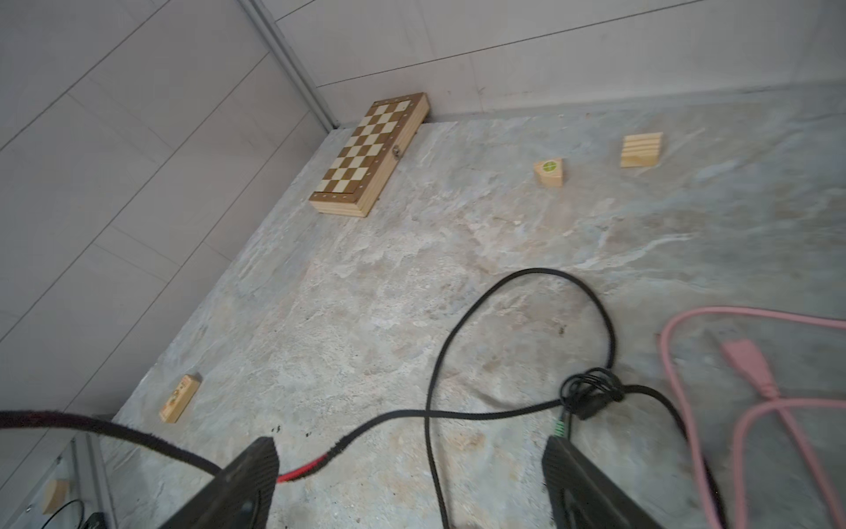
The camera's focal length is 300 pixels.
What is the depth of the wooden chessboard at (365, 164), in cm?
52.6
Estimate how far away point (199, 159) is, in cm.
57.0
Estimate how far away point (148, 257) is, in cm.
54.7
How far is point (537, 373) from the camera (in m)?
0.253
